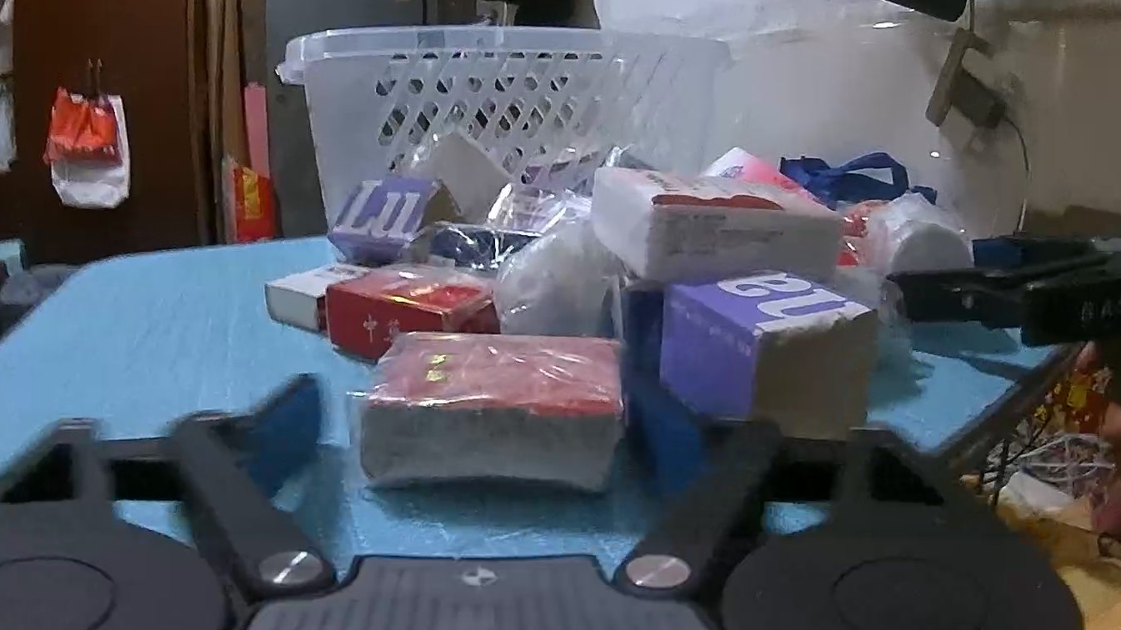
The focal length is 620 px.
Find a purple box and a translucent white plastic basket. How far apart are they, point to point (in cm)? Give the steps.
Purple box: pixel (382, 217), depth ≈ 28.7 cm
Translucent white plastic basket: pixel (548, 101), depth ≈ 34.3 cm
Gap in the image plane ≈ 10.9 cm
Depth gap = 34.3 − 28.7 = 5.6 cm
Total distance = √(gap in the image plane² + depth gap²) = √(10.9² + 5.6²) = 12.3 cm
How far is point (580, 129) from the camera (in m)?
0.353
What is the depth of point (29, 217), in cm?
207.3
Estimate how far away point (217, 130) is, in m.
2.548
